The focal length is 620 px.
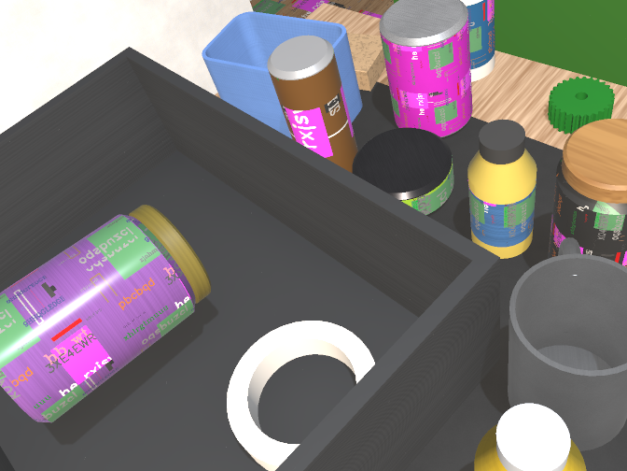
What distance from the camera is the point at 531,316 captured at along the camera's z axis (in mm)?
380

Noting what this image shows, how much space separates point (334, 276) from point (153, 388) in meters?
0.164

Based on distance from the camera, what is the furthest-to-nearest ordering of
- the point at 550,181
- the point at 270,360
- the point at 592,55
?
1. the point at 592,55
2. the point at 550,181
3. the point at 270,360

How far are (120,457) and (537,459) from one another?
1.007 feet

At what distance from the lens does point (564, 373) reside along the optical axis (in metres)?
0.306

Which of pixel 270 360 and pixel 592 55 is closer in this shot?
pixel 270 360

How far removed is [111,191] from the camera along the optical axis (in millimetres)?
615

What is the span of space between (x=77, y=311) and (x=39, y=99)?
0.428 metres

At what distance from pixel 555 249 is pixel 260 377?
0.737ft

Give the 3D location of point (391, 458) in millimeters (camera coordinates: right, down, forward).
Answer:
(46, 132, 367)

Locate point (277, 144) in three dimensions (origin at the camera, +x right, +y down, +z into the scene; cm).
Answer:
(-2.5, -6.4, 43.8)

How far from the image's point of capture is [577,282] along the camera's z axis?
360 mm

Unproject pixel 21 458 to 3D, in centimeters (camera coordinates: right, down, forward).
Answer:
(-21.6, 16.5, 46.4)

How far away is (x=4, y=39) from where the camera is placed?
2.206 feet

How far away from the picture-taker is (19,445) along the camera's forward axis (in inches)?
18.58

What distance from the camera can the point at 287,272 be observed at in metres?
0.514

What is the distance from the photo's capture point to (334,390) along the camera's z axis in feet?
1.441

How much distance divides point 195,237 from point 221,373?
0.144 m

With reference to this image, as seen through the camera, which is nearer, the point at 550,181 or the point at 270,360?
the point at 270,360

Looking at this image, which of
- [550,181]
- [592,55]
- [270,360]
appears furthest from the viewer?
[592,55]

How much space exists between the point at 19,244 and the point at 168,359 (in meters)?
0.199

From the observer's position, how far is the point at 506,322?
443mm
